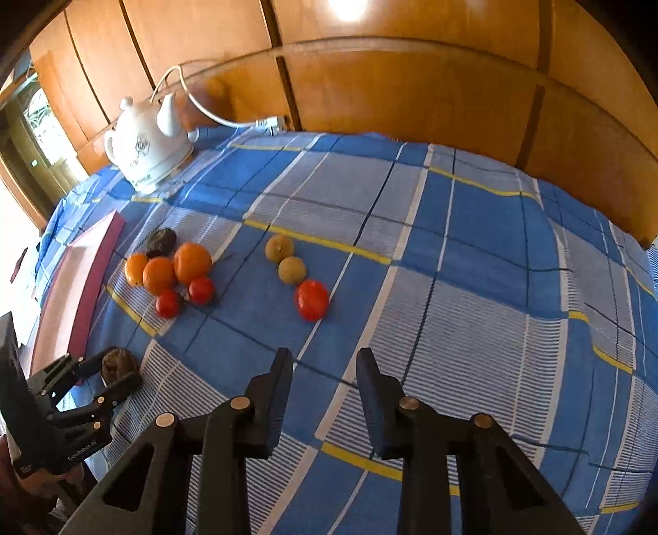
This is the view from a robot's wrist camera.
Q1. I'd like the distance from the camera to pixel (464,293). Roughly is fine.
A1. 19 cm

Q2. The blue checked cloth at (473,247) is how far from the camera? Roughly is fine.
A2. 21 cm

Q3. How much more depth does pixel (112,350) have than pixel (186,434)? Roughly is fine.
A3. 12 cm

Q4. Is the separation between pixel (381,150) and the camera under 60 cm? Return a boolean.
A4. True

Q5. Along the optical axis, what's the offset from pixel (392,448) to pixel (526,373)? Roughly is fine.
A5. 8 cm

